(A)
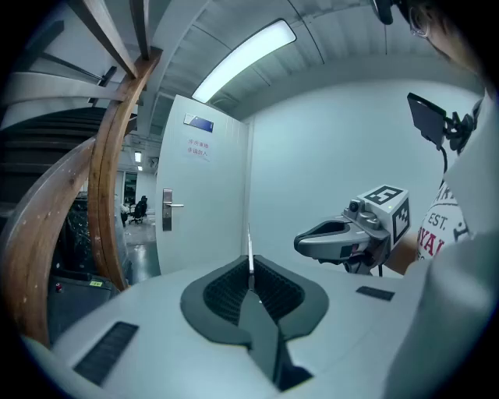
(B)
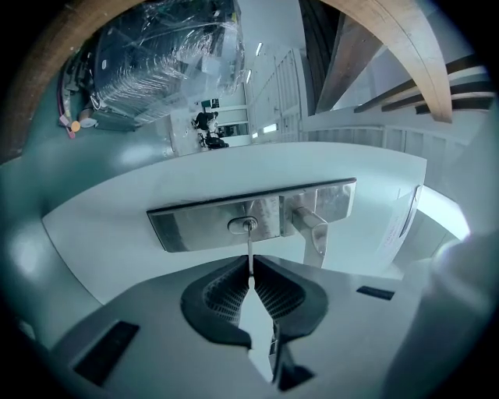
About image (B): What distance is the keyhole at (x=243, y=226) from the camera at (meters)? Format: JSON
{"estimate_m": 0.15}
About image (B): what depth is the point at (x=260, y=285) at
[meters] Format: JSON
{"estimate_m": 0.09}
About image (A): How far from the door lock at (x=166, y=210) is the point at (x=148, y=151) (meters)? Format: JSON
{"estimate_m": 3.62}
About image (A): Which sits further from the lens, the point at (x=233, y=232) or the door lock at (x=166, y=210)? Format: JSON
{"estimate": "point at (x=233, y=232)"}
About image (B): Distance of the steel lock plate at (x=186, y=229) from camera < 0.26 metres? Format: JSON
{"estimate": true}
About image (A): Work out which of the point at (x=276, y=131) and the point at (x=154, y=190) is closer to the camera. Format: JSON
{"estimate": "point at (x=276, y=131)"}
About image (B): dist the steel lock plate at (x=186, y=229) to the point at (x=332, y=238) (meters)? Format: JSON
{"estimate_m": 0.27}
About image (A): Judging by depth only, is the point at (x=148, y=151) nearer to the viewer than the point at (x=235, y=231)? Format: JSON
{"estimate": false}
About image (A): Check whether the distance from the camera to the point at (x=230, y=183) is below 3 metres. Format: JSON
{"estimate": true}
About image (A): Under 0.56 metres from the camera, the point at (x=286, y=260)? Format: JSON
{"estimate": false}
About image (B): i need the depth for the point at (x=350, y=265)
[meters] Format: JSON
{"estimate_m": 0.28}
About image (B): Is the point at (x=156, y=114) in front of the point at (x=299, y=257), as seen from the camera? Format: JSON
{"estimate": false}
